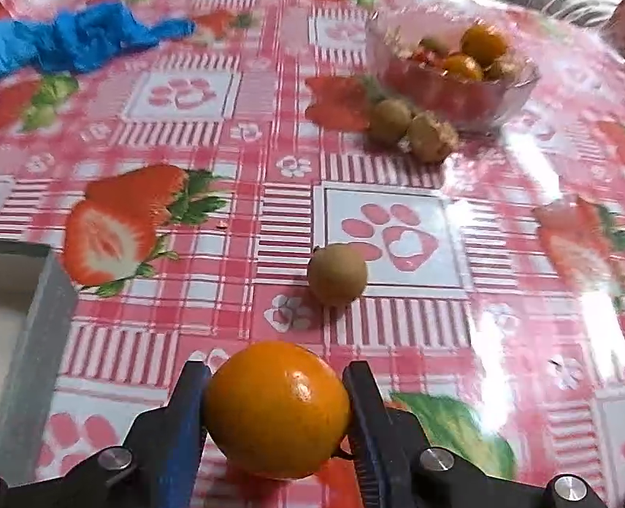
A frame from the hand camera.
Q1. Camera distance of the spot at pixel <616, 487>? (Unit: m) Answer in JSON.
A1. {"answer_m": 0.144}

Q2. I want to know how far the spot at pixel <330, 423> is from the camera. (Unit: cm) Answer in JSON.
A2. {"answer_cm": 9.9}

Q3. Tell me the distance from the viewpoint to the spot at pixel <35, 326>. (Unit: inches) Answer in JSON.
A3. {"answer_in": 5.4}

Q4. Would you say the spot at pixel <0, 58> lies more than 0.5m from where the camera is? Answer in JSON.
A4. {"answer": false}

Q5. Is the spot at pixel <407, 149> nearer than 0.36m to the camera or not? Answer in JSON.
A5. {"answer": true}

